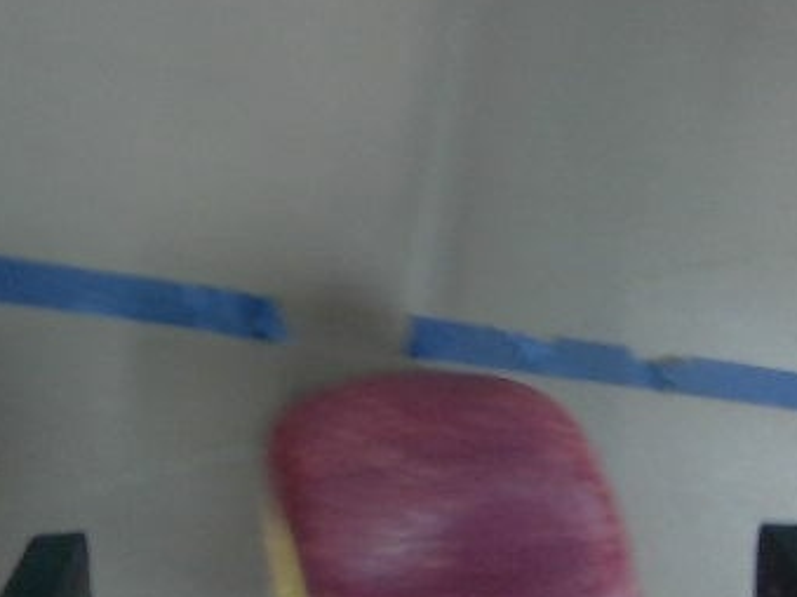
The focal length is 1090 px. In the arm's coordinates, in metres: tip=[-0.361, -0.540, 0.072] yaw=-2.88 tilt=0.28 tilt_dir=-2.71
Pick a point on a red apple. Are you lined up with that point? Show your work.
Red apple: pixel (447, 504)
Going straight down, the gripper lands at: (289, 402)
Gap right in the picture: about 0.023 m
Gap up in the picture: about -0.012 m
Picture right, in the arm's axes = (cos(yaw), sin(yaw)) = (cos(-2.88), sin(-2.88)) = (-0.966, -0.259)
Picture up, in the arm's axes = (-sin(yaw), cos(yaw)) = (0.259, -0.966)
Move = gap right * picture right + gap up * picture up = 0.023 * (-0.966, -0.259) + (-0.012) * (0.259, -0.966) = (-0.025, 0.006) m
Goal = tip + move = (-0.361, -0.540) + (-0.025, 0.006) = (-0.386, -0.534) m
Length of the move = sqrt((-0.025)^2 + 0.006^2) = 0.026 m
Lined up (within 0.02 m)? 0.026 >= 0.02, so no
